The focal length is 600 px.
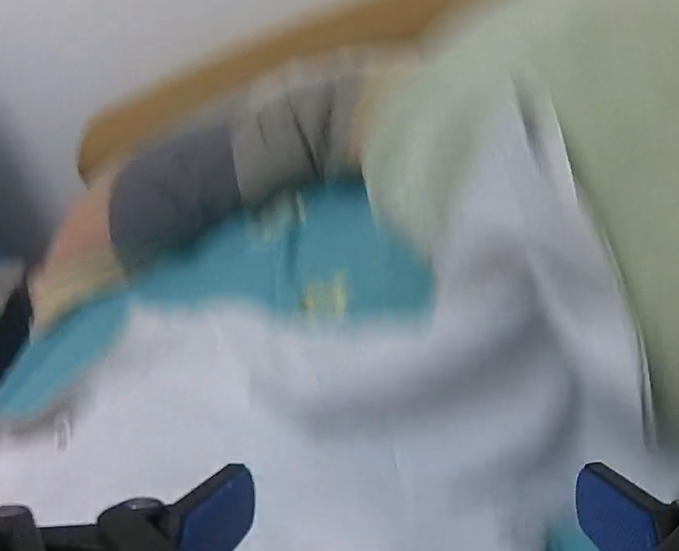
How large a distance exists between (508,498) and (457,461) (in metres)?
0.033

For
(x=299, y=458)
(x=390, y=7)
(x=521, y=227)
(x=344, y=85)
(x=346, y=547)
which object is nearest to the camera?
(x=521, y=227)

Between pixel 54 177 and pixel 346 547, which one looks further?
pixel 54 177

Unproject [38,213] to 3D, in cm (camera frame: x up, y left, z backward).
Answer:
(14.4, 65.4, -119.4)

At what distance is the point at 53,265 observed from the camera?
2.197 ft

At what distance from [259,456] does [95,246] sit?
45.1 cm

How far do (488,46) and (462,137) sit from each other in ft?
0.129

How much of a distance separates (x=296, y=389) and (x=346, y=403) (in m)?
0.036

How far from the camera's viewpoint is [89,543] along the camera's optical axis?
0.081 m

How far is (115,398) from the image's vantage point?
1.248 feet

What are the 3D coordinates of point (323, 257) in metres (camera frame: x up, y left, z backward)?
(0.015, 0.013, -0.490)

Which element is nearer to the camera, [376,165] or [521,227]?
[521,227]

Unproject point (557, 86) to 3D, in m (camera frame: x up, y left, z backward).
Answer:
(0.064, -0.071, -0.185)

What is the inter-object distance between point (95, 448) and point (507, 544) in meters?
0.263

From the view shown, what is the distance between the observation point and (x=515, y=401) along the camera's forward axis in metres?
0.260

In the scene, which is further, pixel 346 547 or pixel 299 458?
pixel 299 458

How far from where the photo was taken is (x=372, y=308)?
1.300 feet

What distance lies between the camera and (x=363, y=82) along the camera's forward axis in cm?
61.8

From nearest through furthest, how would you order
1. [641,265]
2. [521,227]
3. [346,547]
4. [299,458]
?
[641,265], [521,227], [346,547], [299,458]

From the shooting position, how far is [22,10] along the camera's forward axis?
100.1cm

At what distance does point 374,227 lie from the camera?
50.7 centimetres

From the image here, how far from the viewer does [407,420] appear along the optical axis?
292mm

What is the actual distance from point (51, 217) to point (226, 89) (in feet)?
1.819
